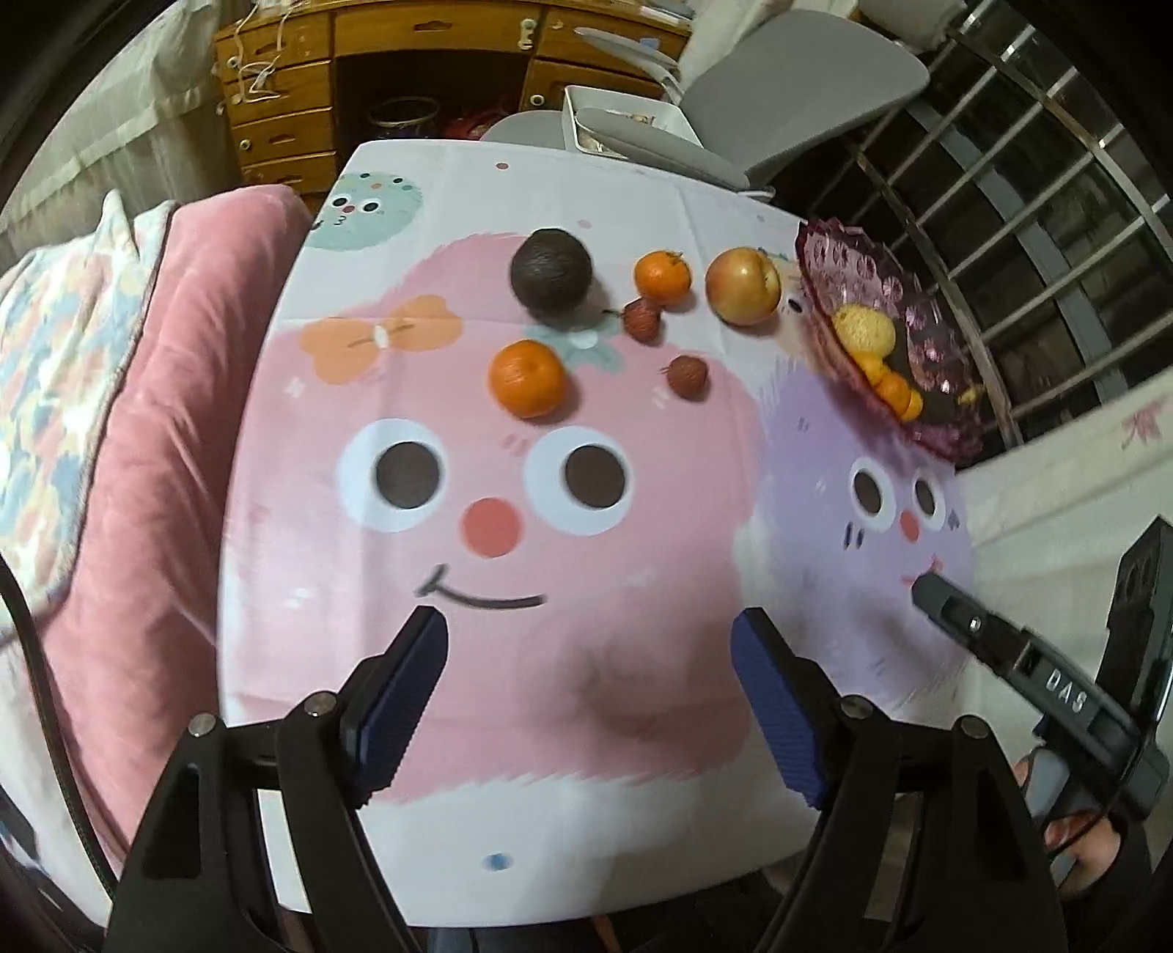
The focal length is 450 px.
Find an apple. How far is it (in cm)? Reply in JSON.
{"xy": [743, 286], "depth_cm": 30.2}
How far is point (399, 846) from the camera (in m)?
0.185
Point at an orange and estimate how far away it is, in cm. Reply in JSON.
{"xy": [527, 378], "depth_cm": 24.9}
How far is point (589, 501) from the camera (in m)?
0.272
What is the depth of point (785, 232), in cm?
43.1
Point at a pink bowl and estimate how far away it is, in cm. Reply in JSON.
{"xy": [844, 266], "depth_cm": 38.3}
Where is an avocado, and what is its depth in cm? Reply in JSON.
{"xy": [551, 273], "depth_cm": 25.7}
